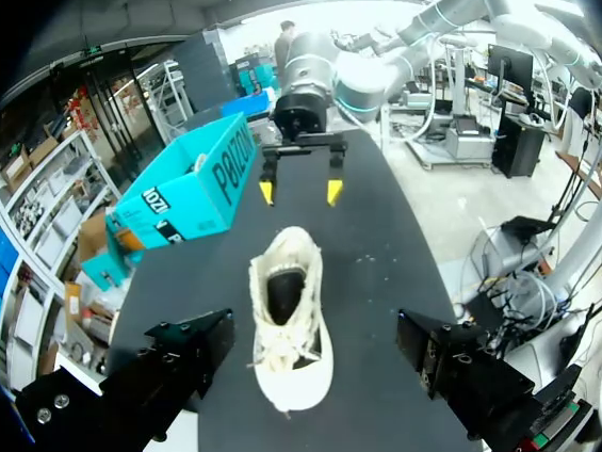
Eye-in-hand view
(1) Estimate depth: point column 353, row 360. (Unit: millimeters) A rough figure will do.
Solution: From the viewpoint of this photo, point column 353, row 360 is 244 mm away.
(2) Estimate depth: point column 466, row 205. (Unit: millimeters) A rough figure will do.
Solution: From the viewpoint of this photo, point column 466, row 205 is 1282 mm away.
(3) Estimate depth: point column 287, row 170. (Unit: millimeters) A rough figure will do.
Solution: From the viewpoint of this photo, point column 287, row 170 is 609 mm away.
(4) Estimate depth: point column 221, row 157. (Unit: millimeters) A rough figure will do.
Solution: From the viewpoint of this photo, point column 221, row 157 is 477 mm away.
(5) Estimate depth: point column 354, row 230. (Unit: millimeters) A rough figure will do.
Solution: From the viewpoint of this photo, point column 354, row 230 is 399 mm away.
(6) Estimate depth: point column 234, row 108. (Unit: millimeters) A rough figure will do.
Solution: From the viewpoint of this photo, point column 234, row 108 is 1374 mm away.
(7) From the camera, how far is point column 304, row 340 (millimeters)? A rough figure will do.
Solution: From the viewpoint of this photo, point column 304, row 340 is 214 mm away.
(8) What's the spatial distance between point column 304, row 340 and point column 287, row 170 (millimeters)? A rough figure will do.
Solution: Point column 304, row 340 and point column 287, row 170 are 482 mm apart.
